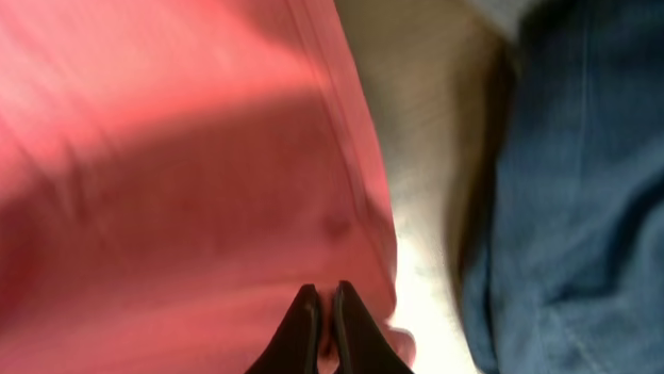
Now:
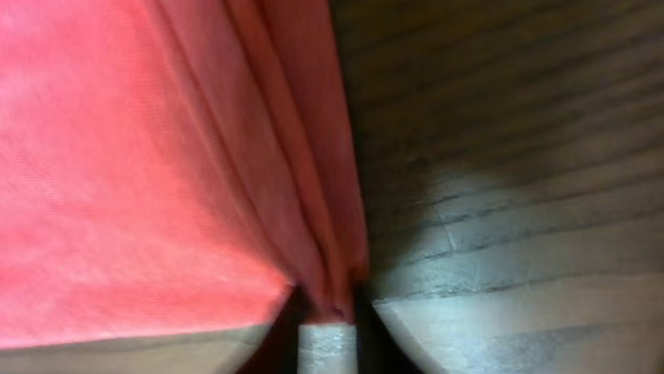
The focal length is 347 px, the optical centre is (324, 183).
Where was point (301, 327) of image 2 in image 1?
on the gripper
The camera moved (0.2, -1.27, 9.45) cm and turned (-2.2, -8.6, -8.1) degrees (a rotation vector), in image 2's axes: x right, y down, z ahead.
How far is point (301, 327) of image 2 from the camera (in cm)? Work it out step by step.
Same point in image 1: it moves with the camera, so can't triangulate
Depth by eye: about 6.9 cm
